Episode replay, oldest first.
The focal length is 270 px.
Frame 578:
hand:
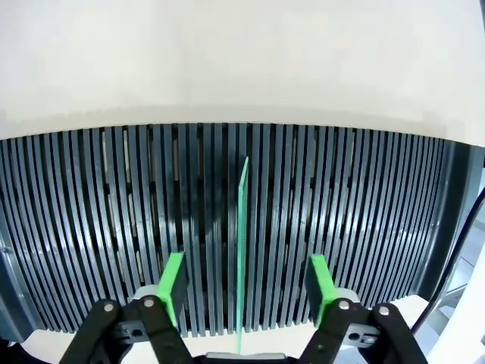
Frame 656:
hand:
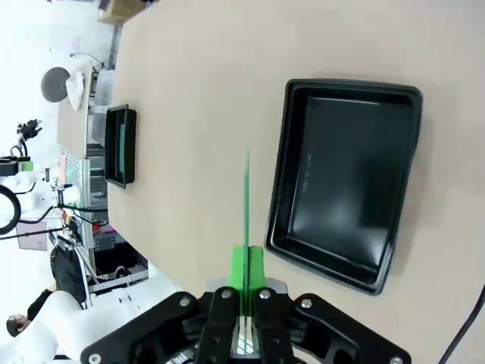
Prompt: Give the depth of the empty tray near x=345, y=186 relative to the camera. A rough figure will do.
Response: 10 inches

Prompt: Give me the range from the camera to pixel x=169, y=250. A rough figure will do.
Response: 20 inches

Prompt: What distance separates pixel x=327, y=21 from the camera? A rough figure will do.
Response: 10 inches

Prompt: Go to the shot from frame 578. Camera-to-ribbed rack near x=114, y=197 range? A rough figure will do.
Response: 7 inches

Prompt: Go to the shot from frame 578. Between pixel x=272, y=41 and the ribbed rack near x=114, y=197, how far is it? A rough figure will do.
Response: 6 inches

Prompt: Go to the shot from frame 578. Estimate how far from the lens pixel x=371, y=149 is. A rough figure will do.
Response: 8 inches

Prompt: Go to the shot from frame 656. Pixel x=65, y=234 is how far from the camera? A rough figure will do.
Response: 69 inches

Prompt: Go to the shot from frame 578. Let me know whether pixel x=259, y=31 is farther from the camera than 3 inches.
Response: yes

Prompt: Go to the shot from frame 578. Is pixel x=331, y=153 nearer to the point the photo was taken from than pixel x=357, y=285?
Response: yes

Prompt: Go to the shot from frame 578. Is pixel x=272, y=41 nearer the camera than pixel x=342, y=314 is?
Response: no

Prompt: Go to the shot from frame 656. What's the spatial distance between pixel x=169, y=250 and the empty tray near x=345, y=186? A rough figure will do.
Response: 15 inches

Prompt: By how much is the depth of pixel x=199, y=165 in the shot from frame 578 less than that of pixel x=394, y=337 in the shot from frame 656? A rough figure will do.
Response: 2 inches

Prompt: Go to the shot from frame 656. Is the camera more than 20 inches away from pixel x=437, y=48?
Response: no

